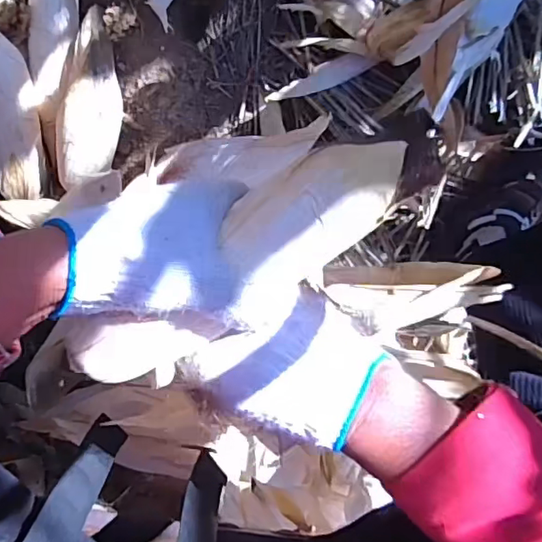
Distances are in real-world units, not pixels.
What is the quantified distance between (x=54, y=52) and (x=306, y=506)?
612 mm

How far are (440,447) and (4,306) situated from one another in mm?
230

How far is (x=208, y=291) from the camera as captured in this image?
0.875ft

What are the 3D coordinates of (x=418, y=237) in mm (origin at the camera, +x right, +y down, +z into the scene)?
(188, -52, 741)

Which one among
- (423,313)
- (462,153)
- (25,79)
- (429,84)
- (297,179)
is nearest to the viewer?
(297,179)

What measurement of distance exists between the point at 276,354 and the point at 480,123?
0.515 m

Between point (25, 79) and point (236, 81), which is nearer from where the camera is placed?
point (25, 79)

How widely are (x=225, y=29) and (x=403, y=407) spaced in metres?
0.465

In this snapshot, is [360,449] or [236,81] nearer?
[360,449]

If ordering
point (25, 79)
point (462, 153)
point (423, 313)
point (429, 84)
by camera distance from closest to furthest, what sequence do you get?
point (423, 313) → point (25, 79) → point (429, 84) → point (462, 153)

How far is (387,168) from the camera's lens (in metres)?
0.292

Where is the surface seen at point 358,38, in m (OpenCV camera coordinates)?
(0.101, -0.278, 0.613)

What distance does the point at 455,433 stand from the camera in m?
0.305

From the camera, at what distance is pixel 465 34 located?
0.631 metres

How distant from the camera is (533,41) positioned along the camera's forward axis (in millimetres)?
662

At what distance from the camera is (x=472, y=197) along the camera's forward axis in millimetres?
711

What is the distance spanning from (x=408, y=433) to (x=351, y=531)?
0.199m

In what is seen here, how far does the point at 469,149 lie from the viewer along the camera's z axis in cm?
68.1

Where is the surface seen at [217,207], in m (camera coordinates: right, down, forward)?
(-0.031, -0.036, 0.286)

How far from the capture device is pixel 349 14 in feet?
1.912

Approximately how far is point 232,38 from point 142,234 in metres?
0.427

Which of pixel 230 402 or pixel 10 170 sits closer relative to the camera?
pixel 230 402

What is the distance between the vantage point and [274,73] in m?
0.626
